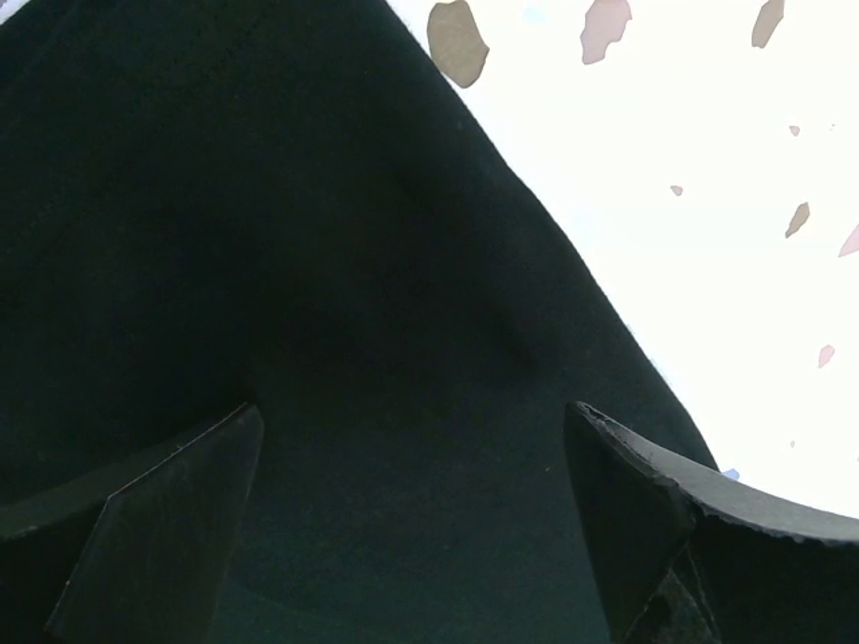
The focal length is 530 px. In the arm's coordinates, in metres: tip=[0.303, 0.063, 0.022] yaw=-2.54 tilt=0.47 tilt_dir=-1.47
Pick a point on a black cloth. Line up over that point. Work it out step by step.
Black cloth: at (261, 211)
Going straight down, the gripper lands at: (400, 389)
Offset right in the picture ~ -0.033 m
Offset up in the picture ~ 0.056 m
Picture right, in the arm's axes = (cos(yaw), sin(yaw)) = (cos(-2.54), sin(-2.54)) = (-0.824, -0.566)
Picture up, in the arm's axes = (-sin(yaw), cos(yaw)) = (0.566, -0.824)
Move = offset right * picture right + offset up * picture up = -0.033 * (-0.824, -0.566) + 0.056 * (0.566, -0.824) = (0.059, -0.027) m
New position = tip + move = (0.303, 0.063) + (0.059, -0.027) = (0.362, 0.036) m
Length of the move = sqrt(0.059**2 + (-0.027)**2) = 0.065 m
Lined up to begin with (within 0.02 m)? 0.065 >= 0.02, so no
